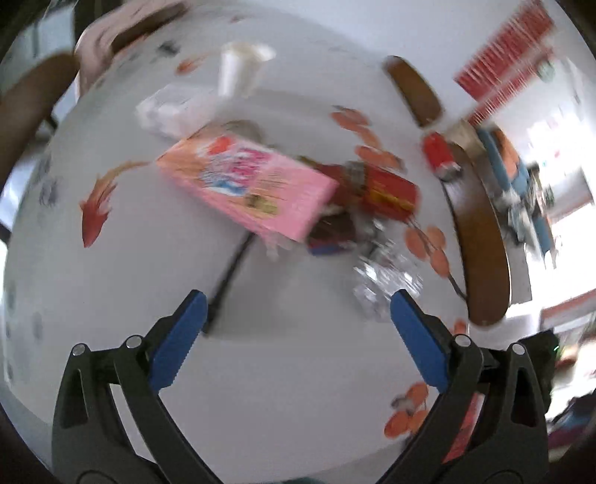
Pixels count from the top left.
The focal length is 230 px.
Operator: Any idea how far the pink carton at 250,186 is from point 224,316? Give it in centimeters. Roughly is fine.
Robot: Approx. 12 centimeters.
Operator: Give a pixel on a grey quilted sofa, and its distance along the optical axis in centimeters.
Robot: No grey quilted sofa in this image.
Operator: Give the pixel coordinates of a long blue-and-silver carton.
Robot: No long blue-and-silver carton in this image.
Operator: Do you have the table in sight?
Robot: Yes.
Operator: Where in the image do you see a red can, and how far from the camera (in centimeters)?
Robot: 387,194, 27 centimeters
